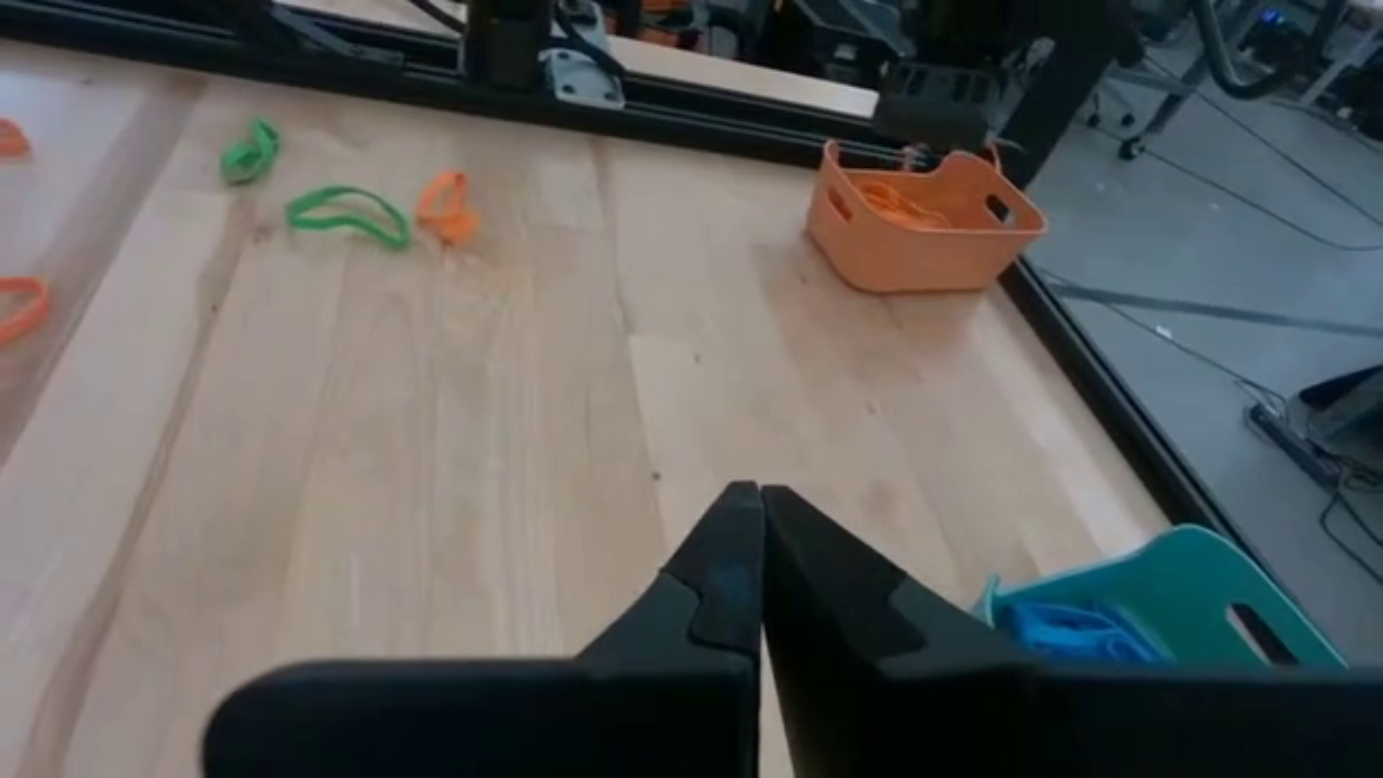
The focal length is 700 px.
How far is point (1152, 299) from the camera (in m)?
2.620
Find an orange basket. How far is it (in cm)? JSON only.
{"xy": [915, 230], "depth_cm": 42.4}
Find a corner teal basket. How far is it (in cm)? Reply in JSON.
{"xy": [1174, 584], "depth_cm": 31.3}
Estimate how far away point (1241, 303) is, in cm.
279.4
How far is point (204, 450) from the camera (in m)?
0.265
